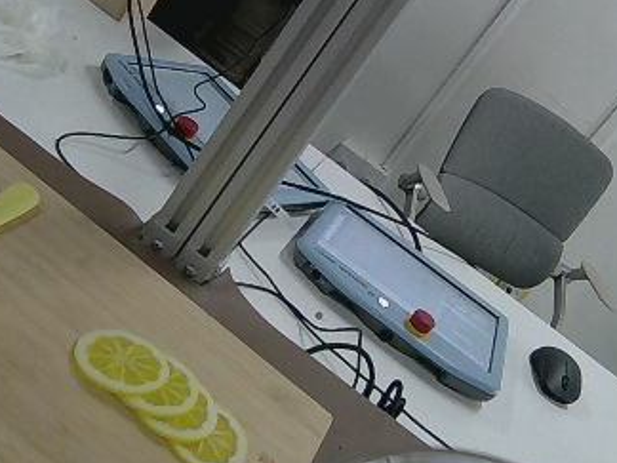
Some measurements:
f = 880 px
camera range to the spot at 210,235 = 68.0 centimeters
the spot at 181,288 z-depth = 67.5 centimeters
nearest to cam (the spot at 311,212|the spot at 240,275) = the spot at 240,275
more distant of the spot at 63,256 / the spot at 528,260 = the spot at 528,260
the spot at 84,402 distance from lens = 51.8 centimeters
the spot at 63,256 distance from the spot at 210,235 = 11.7 centimeters
